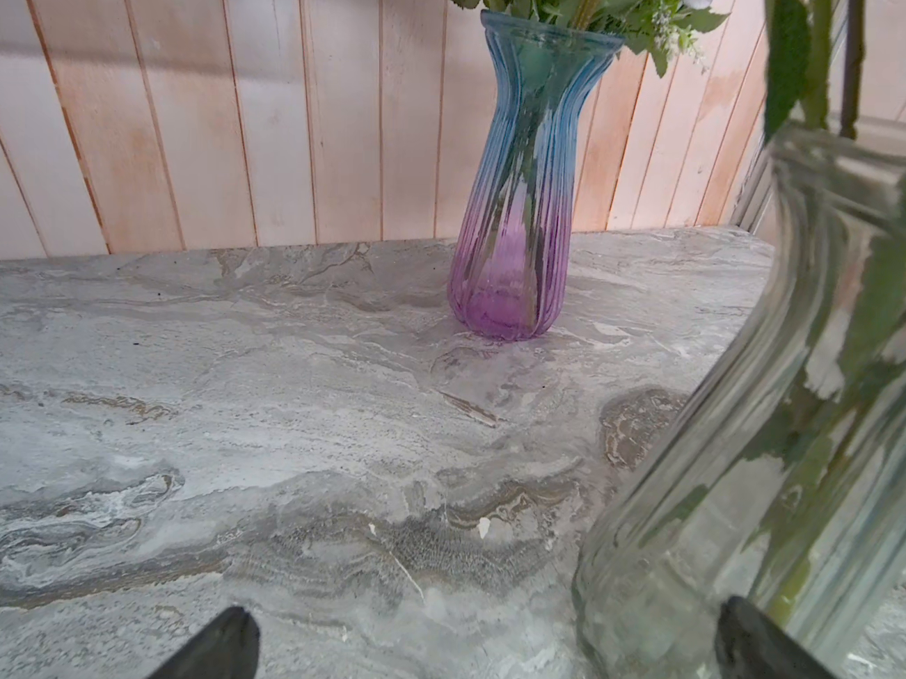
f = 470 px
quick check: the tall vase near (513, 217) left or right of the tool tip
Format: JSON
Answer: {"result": "right"}
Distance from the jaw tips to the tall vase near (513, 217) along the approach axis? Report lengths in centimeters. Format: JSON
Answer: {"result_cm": 30.6}
